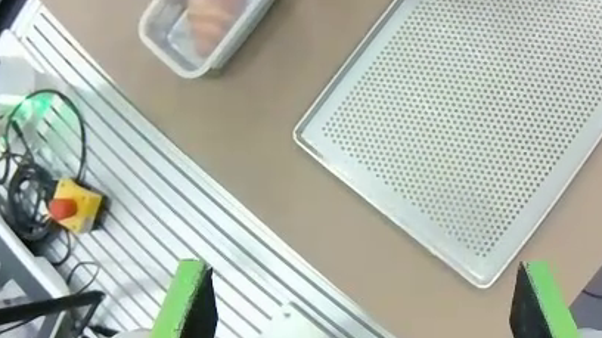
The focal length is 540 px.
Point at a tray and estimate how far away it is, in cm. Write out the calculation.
Location: (490, 78)
Endpoints: (384, 13), (584, 163)
Size in the image = sqrt((584 - 384)^2 + (163 - 13)^2) = 250 px
Physical size: about 31.1 cm
Depth = focal length * physical size / size in the image = 540 * 31.1 / 250 = 67.2 cm
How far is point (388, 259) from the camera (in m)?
0.638
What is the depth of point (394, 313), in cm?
62.7
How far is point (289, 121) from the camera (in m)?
0.683
